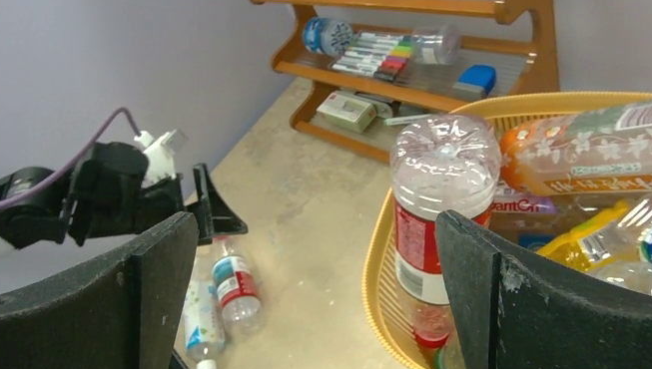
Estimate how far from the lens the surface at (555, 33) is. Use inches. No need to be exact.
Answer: 24 in.
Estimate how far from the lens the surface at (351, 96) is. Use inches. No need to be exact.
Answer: 34 in.
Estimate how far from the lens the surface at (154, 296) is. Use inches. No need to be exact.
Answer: 4 in.
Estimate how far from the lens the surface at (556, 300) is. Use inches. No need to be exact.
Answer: 3 in.
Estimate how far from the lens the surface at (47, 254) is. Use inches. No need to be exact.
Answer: 34 in.
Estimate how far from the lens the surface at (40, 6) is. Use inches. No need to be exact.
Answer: 28 in.
